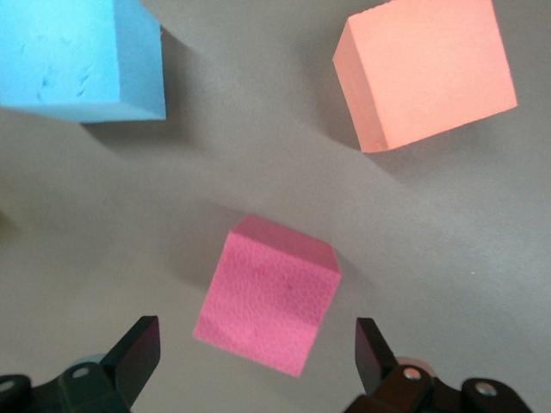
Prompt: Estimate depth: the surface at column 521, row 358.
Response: Approx. 22.4 centimetres.

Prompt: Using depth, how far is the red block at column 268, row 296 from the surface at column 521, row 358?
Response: Approx. 18.8 centimetres.

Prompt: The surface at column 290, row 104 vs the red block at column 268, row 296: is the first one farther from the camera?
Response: Yes.

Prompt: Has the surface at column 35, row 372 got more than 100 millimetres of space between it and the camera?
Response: Yes.

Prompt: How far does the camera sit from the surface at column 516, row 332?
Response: Approx. 22.2 centimetres.

